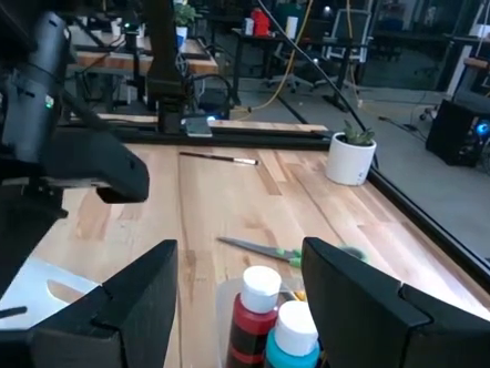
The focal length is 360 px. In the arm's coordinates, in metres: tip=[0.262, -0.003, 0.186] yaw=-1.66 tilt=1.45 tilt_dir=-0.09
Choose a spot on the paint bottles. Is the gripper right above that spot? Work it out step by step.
Paint bottles: pixel (273, 331)
Going straight down, the gripper lands: below the image
Offset right in the image ≈ 0.033 m
Offset up in the image ≈ 0.082 m
Image right, in the arm's axes = (cos(yaw), sin(yaw)) = (cos(-1.66), sin(-1.66)) = (-0.089, -0.996)
Image up, in the arm's axes = (-sin(yaw), cos(yaw)) = (0.996, -0.089)
Move = offset right * image right + offset up * image up = 0.033 * (-0.089, -0.996) + 0.082 * (0.996, -0.089) = (0.079, -0.040) m
New position = tip + move = (0.262, -0.003) + (0.079, -0.040) = (0.341, -0.043) m
Distance to move = sqrt(0.079^2 + (-0.040)^2) = 0.089 m
Lined up (within 0.02 m)? 0.089 >= 0.02, so no
